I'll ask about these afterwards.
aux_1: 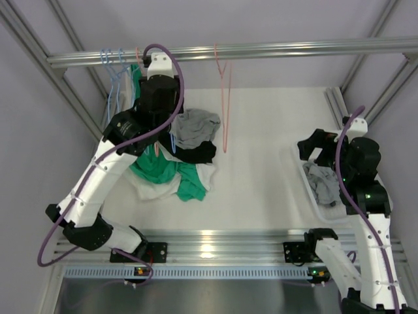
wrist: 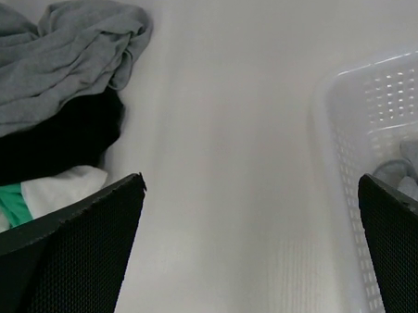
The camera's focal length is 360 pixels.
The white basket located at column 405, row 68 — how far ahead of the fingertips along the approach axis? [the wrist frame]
About 182mm
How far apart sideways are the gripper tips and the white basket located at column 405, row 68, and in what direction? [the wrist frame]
Right: 143mm
